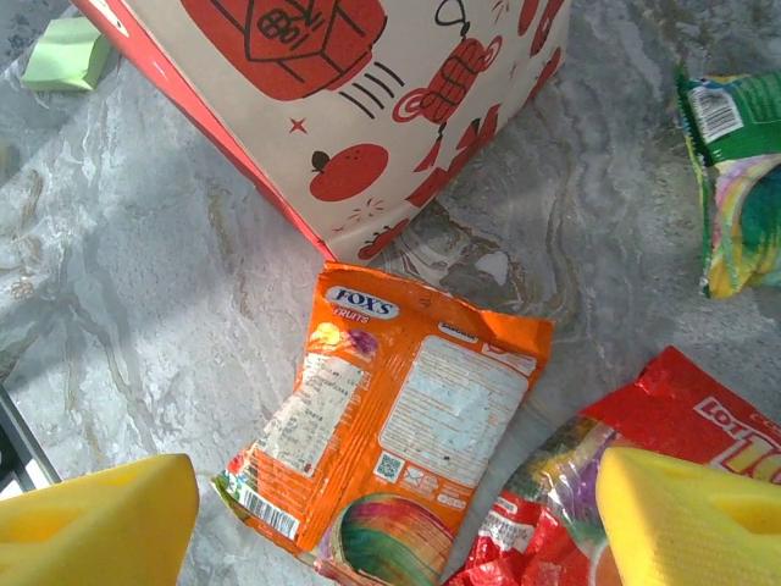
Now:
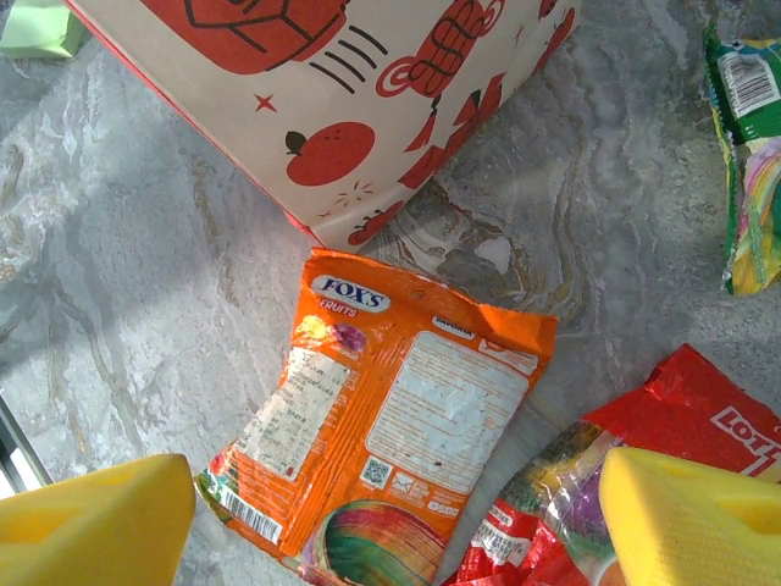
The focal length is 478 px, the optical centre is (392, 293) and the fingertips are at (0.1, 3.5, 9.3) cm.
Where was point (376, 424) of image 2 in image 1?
[388, 421]
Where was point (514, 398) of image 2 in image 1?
[515, 397]
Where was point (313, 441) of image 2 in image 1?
[329, 438]
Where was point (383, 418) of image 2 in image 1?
[395, 415]
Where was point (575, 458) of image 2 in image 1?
[573, 448]
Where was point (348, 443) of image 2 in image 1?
[362, 439]
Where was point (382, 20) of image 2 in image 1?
[401, 57]
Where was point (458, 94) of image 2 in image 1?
[461, 121]
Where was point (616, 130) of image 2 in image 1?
[601, 154]
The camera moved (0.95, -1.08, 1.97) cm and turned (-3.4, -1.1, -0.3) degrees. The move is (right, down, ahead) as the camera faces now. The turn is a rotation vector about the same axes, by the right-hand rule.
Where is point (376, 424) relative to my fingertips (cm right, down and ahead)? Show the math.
In image 1: (388, 421)
Lens distortion: small
With the camera's turn undone = (388, 421) rotated by (3.4, 1.1, 0.3) degrees = (397, 391)
Shift in y = 391 - 424 = -33 px
Pixels from centre = 391 - 293 = 98 px
Depth = (focal length × move down - pixels from centre × move ahead) / shift = (478 × (-1.08) - 98 × 1.97) / (-33) = (-516.24 - 193.06) / (-33) = -709.3 / (-33) = 21.5 cm
Right of the camera = (x - centre x) × depth / focal length = (376 - 392) × 21.5 / 478 = -0.7 cm
Down from the camera = (y - centre y) × depth / focal length = (424 - 293) × 21.5 / 478 = 5.9 cm
From the fingertips = (right, down, depth) - fingertips = (-0.7, 5.9, 21.5) - (0.1, 3.5, 9.3) = (-0.8, 2.4, 12.2) cm
Is that point where the fingertips would close? no
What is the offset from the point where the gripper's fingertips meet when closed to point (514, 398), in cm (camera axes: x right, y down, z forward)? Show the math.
In image 1: (515, 397)
Lens distortion: small
With the camera's turn undone = (515, 397) rotated by (3.4, 1.1, 0.3) degrees = (523, 369)
Shift in y = 369 - 398 = -29 px
Pixels from centre = 369 - 293 = 76 px
Depth = (focal length × move down - pixels from centre × move ahead) / shift = (478 × (-1.08) - 76 × 1.97) / (-29) = (-516.24 - 149.72) / (-29) = -665.96 / (-29) = 23.0 cm
Right of the camera = (x - centre x) × depth / focal length = (514 - 392) × 23.0 / 478 = 5.9 cm
Down from the camera = (y - centre y) × depth / focal length = (398 - 293) × 23.0 / 478 = 5.1 cm
From the fingertips = (right, down, depth) - fingertips = (5.9, 5.1, 23.0) - (0.1, 3.5, 9.3) = (5.8, 1.6, 13.7) cm
Is that point where the fingertips would close? no
